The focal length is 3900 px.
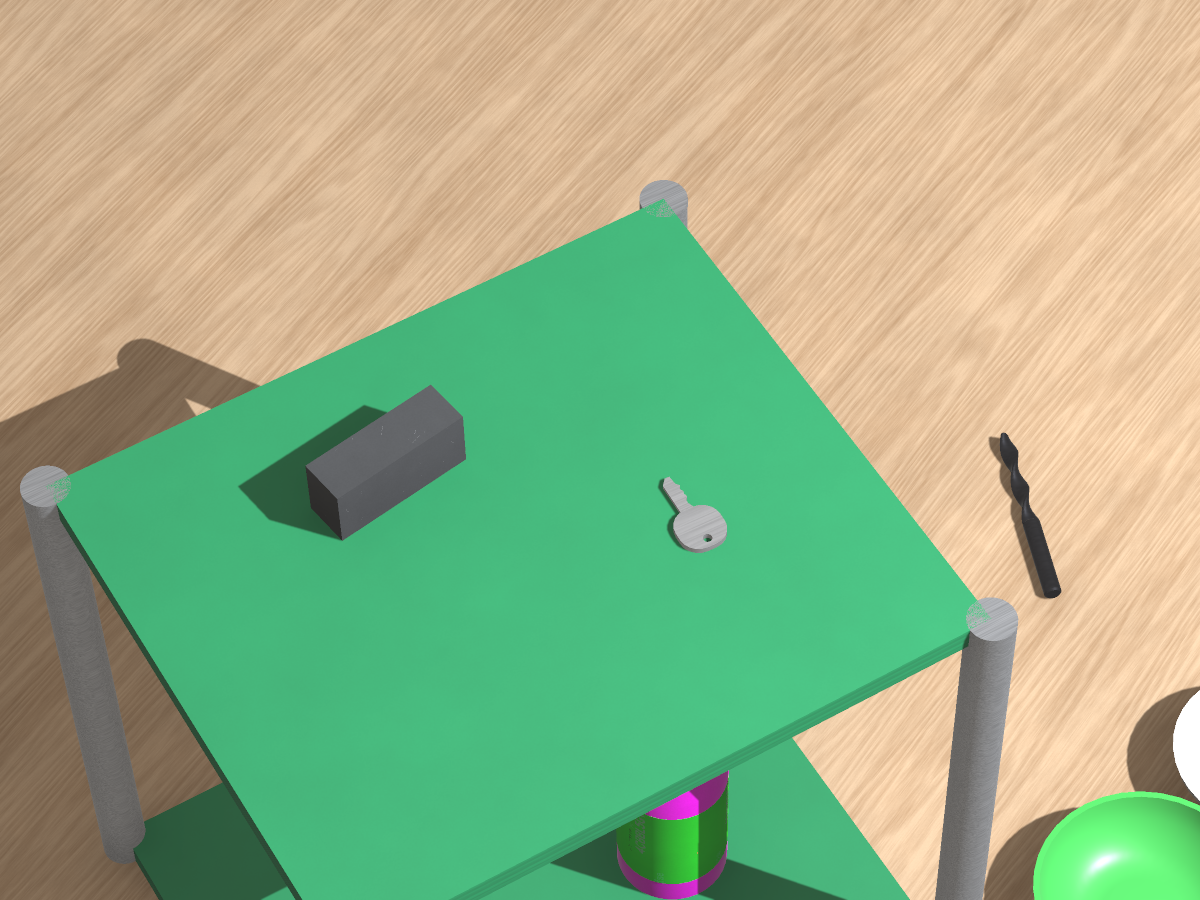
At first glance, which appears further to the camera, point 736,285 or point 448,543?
point 736,285

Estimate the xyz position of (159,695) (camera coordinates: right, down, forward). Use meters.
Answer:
(-0.221, 0.123, 1.959)

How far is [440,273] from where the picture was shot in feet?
6.942

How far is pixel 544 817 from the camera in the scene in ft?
5.132

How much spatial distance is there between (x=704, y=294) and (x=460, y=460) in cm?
13.9

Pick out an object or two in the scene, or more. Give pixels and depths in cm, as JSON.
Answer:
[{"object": "key", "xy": [695, 522], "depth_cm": 164.5}]

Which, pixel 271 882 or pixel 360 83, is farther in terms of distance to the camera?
pixel 360 83

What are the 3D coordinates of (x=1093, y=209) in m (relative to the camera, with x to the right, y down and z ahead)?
(0.270, -0.132, 2.135)

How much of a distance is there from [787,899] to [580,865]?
0.101m

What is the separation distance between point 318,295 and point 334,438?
1.444 ft

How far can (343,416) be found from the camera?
1684 millimetres

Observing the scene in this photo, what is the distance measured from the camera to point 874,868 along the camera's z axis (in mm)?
1880

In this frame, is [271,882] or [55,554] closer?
[55,554]

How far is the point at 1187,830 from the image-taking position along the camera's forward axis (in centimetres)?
188.4

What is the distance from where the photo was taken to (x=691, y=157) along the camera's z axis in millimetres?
2162

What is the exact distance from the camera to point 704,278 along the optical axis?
1725mm

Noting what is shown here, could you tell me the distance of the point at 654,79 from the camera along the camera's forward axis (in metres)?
2.196

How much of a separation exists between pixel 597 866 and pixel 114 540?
35.2cm
